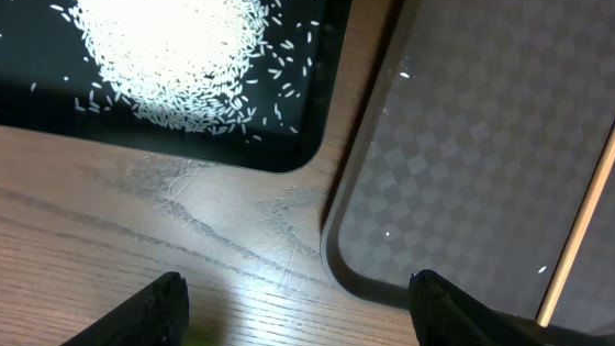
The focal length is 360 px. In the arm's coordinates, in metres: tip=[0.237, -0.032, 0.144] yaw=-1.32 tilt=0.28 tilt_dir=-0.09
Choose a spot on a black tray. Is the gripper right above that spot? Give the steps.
Black tray: at (37, 53)
Going straight down, the gripper lands at: (274, 179)
Error right in the picture ≈ -0.145 m
Error up in the picture ≈ 0.076 m
Picture right, in the arm's axes = (cos(yaw), sin(yaw)) = (cos(-1.32), sin(-1.32)) = (0.248, -0.969)
Picture up, in the arm's axes = (-sin(yaw), cos(yaw)) = (0.969, 0.248)
Move = error right * picture right + error up * picture up = -0.145 * (0.248, -0.969) + 0.076 * (0.969, 0.248) = (0.038, 0.159) m
Target = tip + move = (0.237, -0.032) + (0.038, 0.159) = (0.275, 0.127) m
Length of the move = sqrt(0.038^2 + 0.159^2) = 0.163 m
Lined up (within 0.02 m)? 0.163 >= 0.02, so no
